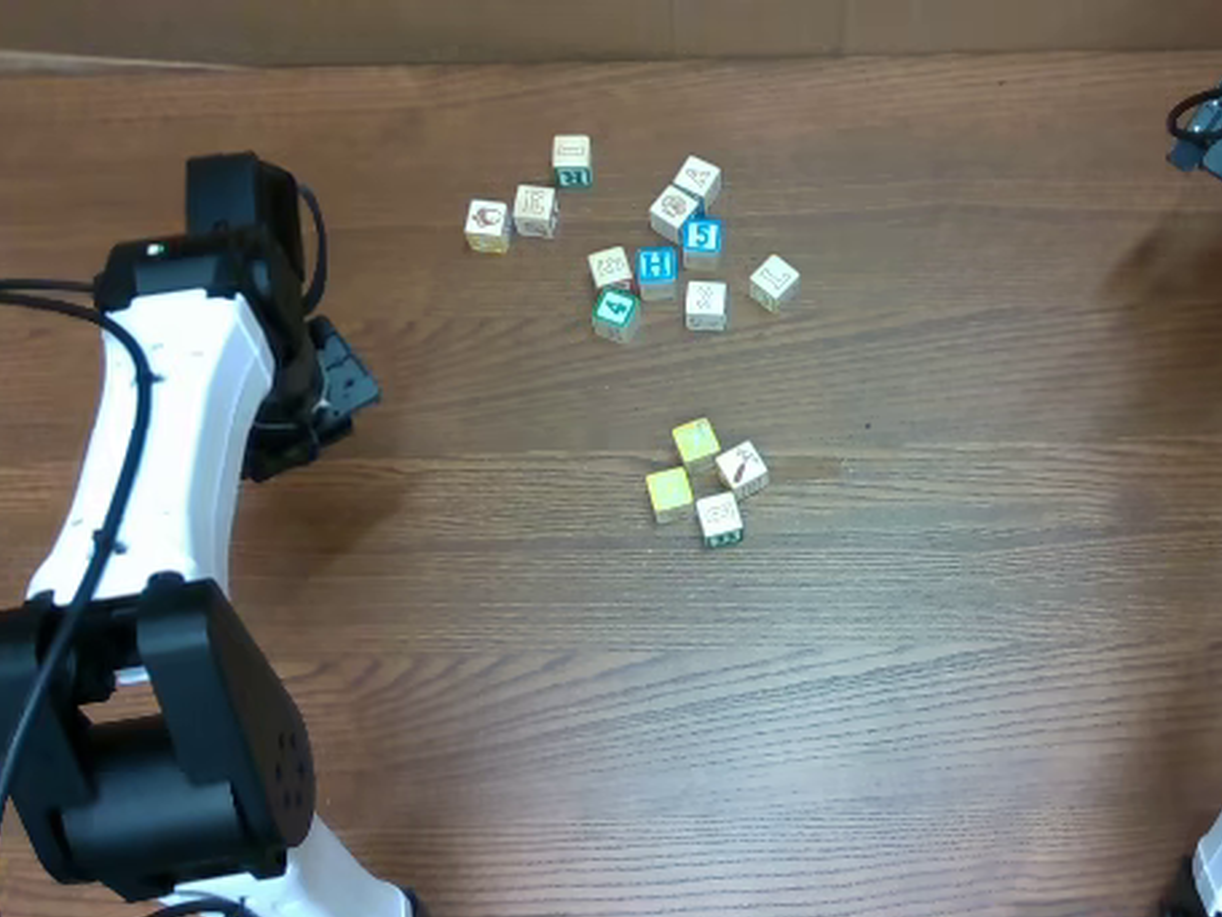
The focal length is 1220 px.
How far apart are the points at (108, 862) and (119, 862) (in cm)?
0.4
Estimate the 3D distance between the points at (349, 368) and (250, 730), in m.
0.358
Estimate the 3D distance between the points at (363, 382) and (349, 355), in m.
0.020
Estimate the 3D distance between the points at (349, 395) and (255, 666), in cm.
32.2
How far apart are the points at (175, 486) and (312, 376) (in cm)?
22.5
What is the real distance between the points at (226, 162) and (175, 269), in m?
0.114
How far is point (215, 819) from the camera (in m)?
0.466
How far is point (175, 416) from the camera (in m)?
0.515
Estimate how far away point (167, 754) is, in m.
0.470
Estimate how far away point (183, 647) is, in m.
0.438
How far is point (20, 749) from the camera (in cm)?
44.6
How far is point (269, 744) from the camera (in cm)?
47.7
